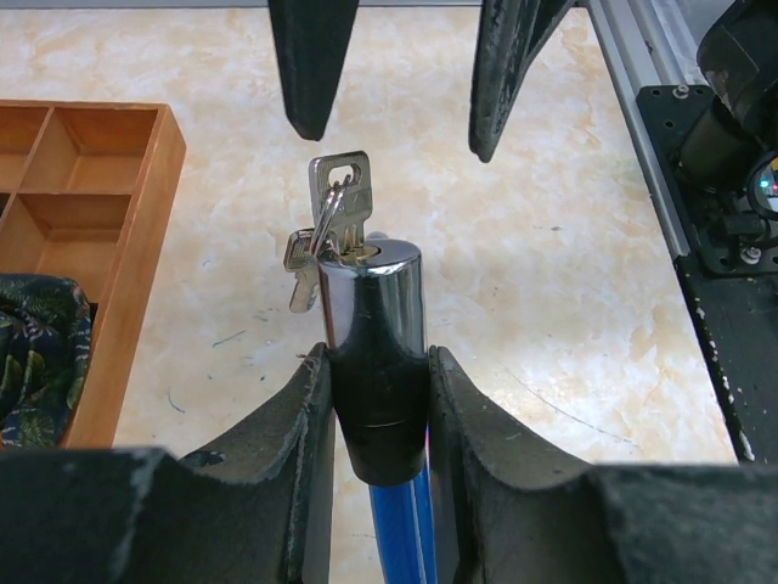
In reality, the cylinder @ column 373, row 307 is 1 inch wide.
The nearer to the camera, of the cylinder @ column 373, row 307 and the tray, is the cylinder.
